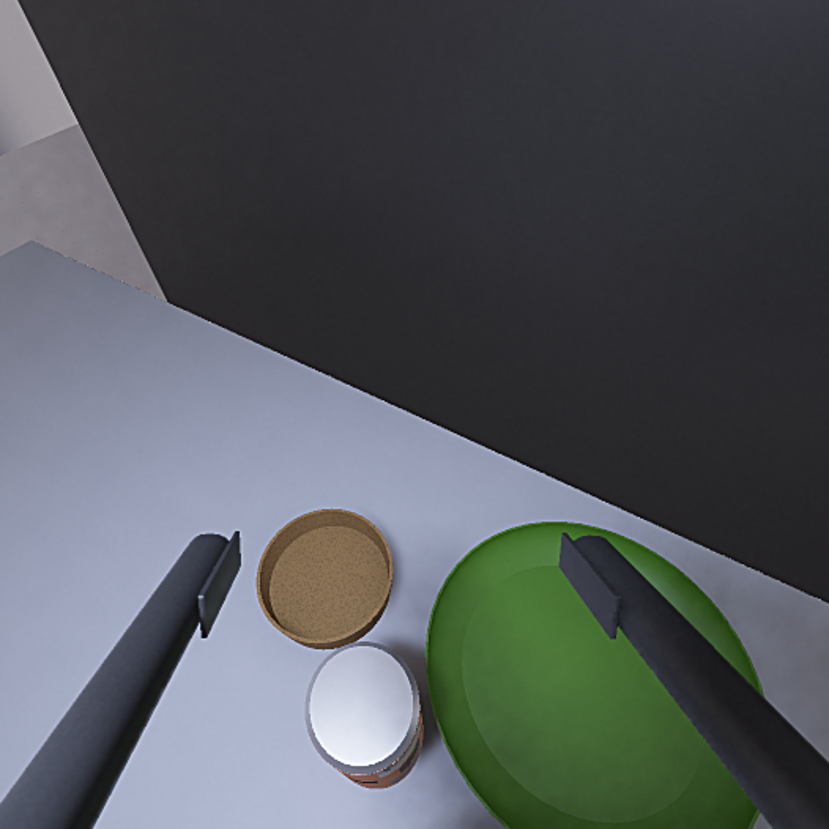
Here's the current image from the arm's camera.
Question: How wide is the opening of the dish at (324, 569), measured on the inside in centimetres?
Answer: approximately 12 cm

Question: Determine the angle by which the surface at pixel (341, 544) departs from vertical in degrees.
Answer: approximately 90°

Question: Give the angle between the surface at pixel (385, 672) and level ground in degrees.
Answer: approximately 0°

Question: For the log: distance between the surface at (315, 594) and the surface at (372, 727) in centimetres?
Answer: approximately 17 cm

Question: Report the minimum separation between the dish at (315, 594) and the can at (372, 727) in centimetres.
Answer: approximately 3 cm

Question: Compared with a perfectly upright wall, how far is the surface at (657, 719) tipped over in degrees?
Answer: approximately 90°

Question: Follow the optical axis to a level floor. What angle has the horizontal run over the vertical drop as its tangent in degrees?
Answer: approximately 40°

